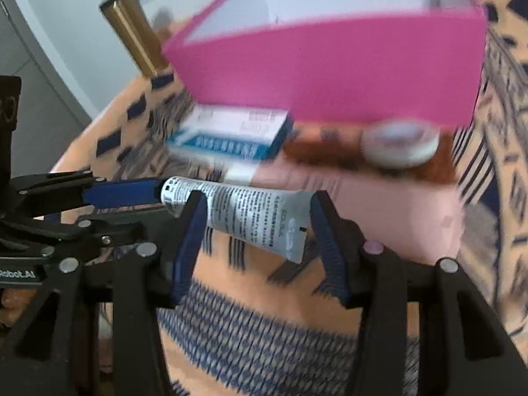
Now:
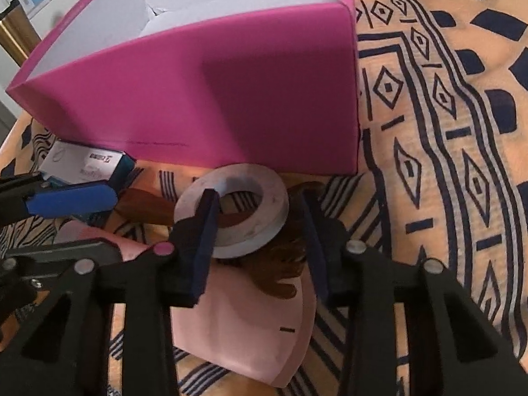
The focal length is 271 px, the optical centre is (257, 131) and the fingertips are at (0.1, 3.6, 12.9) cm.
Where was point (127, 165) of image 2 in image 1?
[291, 120]
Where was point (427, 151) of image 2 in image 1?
[508, 117]
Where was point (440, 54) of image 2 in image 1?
[509, 61]
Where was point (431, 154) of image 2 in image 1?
[511, 119]
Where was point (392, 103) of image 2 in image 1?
[483, 89]
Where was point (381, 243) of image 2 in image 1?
[489, 170]
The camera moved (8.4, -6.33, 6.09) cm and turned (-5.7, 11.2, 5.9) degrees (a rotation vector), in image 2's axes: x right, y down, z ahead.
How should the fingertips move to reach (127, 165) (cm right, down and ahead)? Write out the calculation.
Same point in image 1: (291, 120)
Lens distortion: too large to triangulate
Depth: about 20.6 cm
Right of the camera: about -10.8 cm
Down from the camera: about 2.8 cm
Offset = (right, down, depth) - fingertips = (-10.8, 2.8, 20.6) - (0.1, 3.6, 12.9) = (-10.9, -0.8, 7.7) cm
Between the fingers? no
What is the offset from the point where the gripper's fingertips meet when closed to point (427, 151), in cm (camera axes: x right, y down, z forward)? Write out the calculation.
Same point in image 1: (508, 117)
Lens distortion: too large to triangulate
Depth: about 13.9 cm
Right of the camera: about 10.2 cm
Down from the camera: about 1.2 cm
Offset = (right, down, depth) - fingertips = (10.2, 1.2, 13.9) - (0.1, 3.6, 12.9) = (10.1, -2.4, 1.0) cm
Between the fingers? no
